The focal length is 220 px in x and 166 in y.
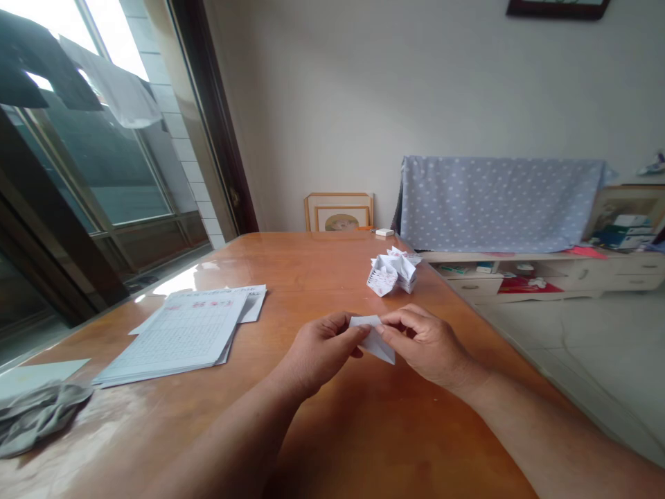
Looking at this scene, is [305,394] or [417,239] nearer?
[305,394]

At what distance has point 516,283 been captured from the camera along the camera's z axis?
1.712 m

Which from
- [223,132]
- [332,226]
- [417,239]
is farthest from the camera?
[332,226]

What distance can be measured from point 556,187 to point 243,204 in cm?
202.8

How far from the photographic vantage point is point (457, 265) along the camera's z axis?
5.208ft

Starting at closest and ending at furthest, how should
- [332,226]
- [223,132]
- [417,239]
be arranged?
[223,132] < [417,239] < [332,226]

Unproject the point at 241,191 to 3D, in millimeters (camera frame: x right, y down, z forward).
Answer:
(-523, -449, 1426)

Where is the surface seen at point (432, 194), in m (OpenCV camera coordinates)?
(0.641, -0.456, 1.342)

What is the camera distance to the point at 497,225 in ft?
4.727

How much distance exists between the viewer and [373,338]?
289 mm

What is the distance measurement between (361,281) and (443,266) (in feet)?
4.183

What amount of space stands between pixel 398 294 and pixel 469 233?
1.260 metres

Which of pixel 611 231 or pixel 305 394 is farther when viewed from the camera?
pixel 611 231

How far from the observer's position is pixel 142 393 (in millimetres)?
331

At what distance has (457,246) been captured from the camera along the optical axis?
1.512 m

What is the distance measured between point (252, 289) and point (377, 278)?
1.041 feet

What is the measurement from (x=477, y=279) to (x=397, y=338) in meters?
1.540

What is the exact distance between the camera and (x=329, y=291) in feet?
1.871

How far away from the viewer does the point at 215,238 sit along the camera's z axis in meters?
1.625

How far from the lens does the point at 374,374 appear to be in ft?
1.030

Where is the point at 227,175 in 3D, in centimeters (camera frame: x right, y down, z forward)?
(-55.0, -52.3, 131.0)

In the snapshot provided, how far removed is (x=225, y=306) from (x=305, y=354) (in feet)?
1.103
